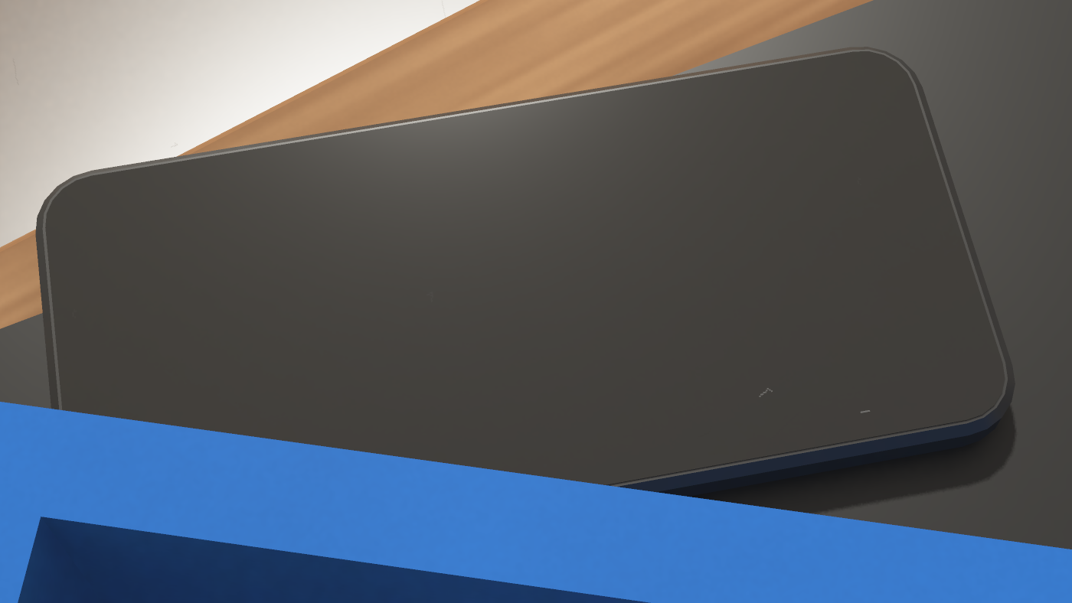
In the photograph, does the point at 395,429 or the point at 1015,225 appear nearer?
the point at 395,429

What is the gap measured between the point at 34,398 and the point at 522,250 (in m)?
0.08

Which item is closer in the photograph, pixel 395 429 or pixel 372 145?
pixel 395 429

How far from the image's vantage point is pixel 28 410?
0.583 feet

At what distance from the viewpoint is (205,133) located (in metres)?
1.17

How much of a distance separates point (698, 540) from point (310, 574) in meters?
0.04

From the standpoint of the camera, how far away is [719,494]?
301 mm

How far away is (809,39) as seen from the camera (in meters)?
0.34

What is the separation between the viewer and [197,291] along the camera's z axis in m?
0.31

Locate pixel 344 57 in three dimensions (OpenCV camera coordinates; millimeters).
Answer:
(-120, -153, 1192)

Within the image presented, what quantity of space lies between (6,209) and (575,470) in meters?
0.92

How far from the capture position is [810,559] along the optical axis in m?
0.17

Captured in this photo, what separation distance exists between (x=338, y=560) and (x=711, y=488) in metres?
0.13

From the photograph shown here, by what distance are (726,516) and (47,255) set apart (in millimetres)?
169

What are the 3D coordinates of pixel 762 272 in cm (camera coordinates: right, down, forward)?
(3.7, -0.5, 30.9)

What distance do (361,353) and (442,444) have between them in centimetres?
2.0

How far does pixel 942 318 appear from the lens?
1.001 feet

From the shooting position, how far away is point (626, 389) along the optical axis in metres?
0.30

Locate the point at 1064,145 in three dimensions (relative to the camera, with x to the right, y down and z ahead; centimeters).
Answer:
(9.1, -2.7, 32.8)

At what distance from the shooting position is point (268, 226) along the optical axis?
31.2 centimetres
